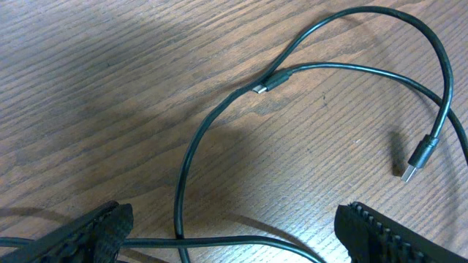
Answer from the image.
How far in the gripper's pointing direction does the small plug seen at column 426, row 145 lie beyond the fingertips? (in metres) The fingertips would draw even with the small plug seen at column 426, row 145 after a forward move of 0.070 m.
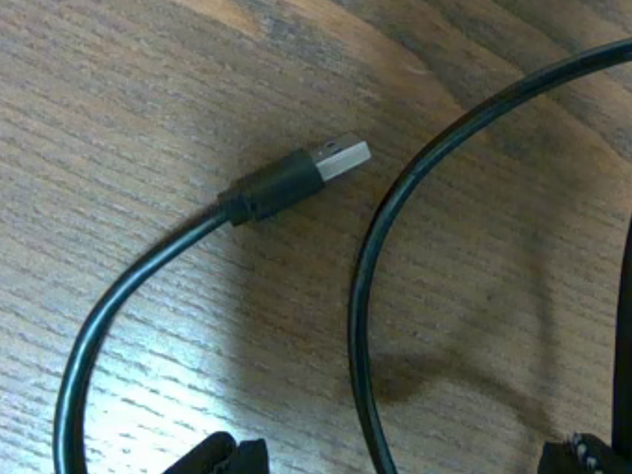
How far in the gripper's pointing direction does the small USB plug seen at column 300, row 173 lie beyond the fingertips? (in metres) The fingertips would draw even with the small USB plug seen at column 300, row 173 after a forward move of 0.065 m.
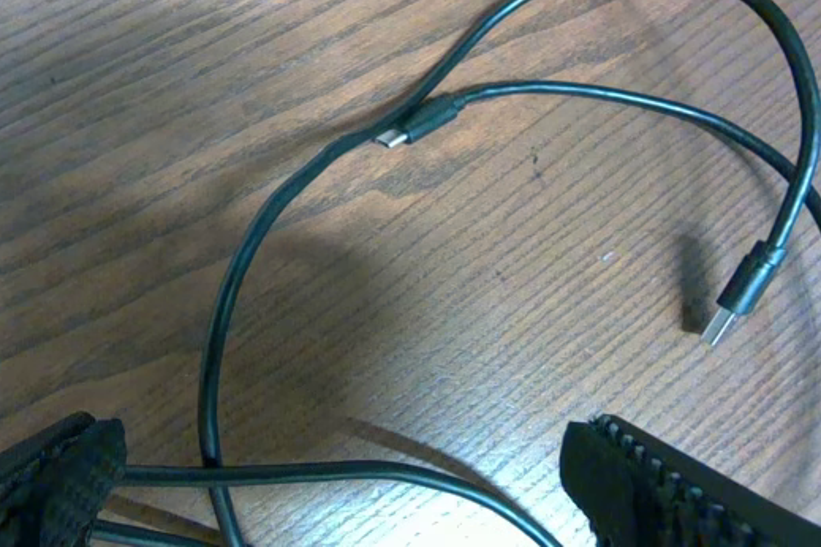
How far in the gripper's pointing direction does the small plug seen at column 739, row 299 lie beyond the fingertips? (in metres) The fingertips would draw even with the small plug seen at column 739, row 299 after a forward move of 0.066 m.
